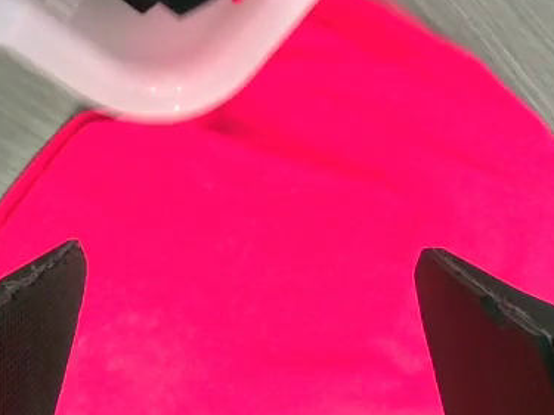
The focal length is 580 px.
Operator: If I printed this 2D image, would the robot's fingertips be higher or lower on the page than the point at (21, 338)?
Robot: Higher.
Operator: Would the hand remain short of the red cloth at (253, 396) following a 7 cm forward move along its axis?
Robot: Nope.
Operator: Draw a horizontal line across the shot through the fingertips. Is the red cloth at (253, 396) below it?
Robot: Yep.
